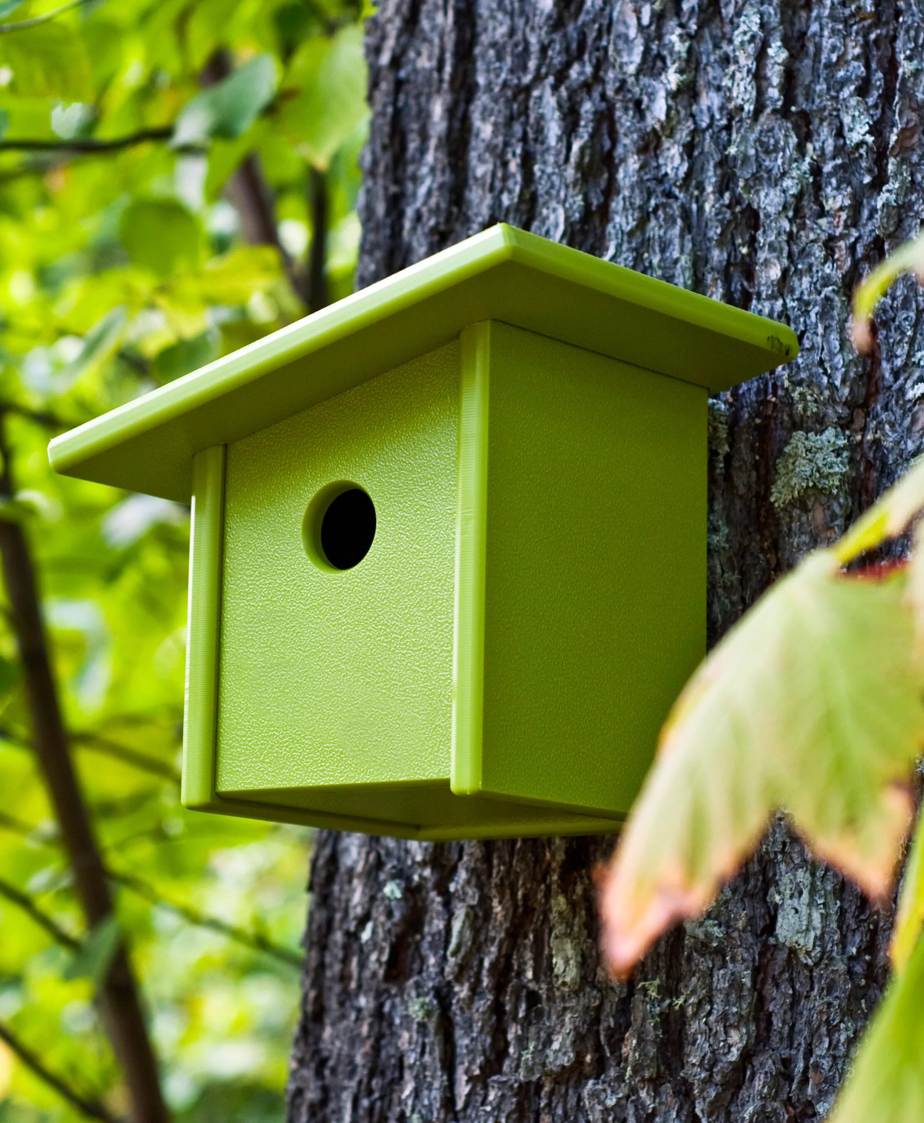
Estimate the true distance between the green birdhouse at column 443, row 540 and the birdhouse side panel at column 585, row 568.
[1] 64.1 centimeters
[2] 13.4 centimeters
[3] 6.1 centimeters
[4] 29.3 centimeters
Answer: [3] 6.1 centimeters
Next, the distance between the spot at column 638, row 409 and the birdhouse roof at column 413, row 331.
[1] 10.7 centimeters
[2] 21.4 centimeters
[3] 2.7 centimeters
[4] 5.4 centimeters
Answer: [1] 10.7 centimeters
distance the spot at column 857, row 913 and the spot at column 528, row 595
[1] 19.7 centimeters
[2] 13.0 centimeters
Answer: [1] 19.7 centimeters
how far away is the birdhouse roof at column 413, row 331 from the camera in this shot
[1] 87.7 centimeters
[2] 59.1 centimeters
[3] 130.0 centimeters
[4] 192.7 centimeters
Answer: [1] 87.7 centimeters
Estimate the camera's range to the green birdhouse at column 443, row 540.
[1] 137.1 centimeters
[2] 216.4 centimeters
[3] 86.8 centimeters
Answer: [3] 86.8 centimeters
what depth is the birdhouse side panel at column 585, row 568 at
[1] 46.7 centimeters
[2] 13.2 centimeters
[3] 24.9 centimeters
[4] 87.9 centimeters
Answer: [4] 87.9 centimeters
